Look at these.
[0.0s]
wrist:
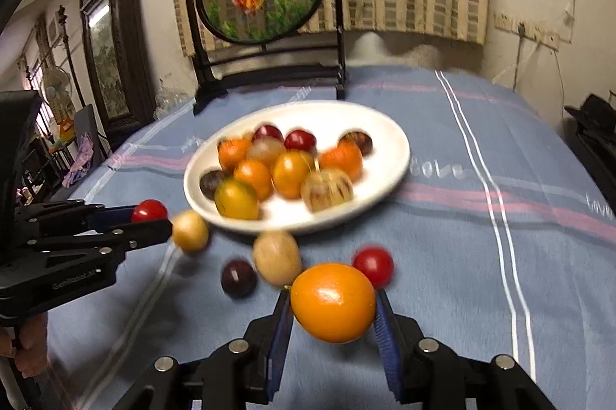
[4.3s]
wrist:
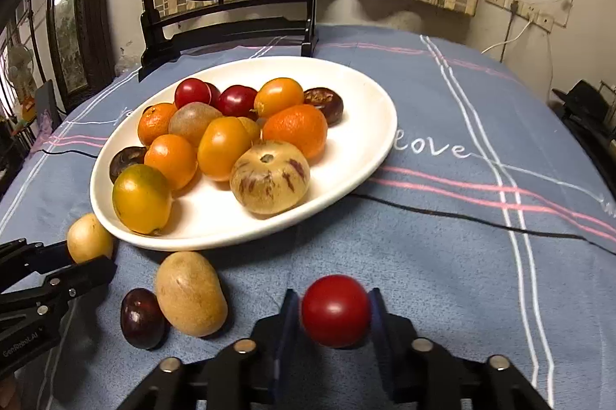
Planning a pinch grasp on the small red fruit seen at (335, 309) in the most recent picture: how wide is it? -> 3.0cm
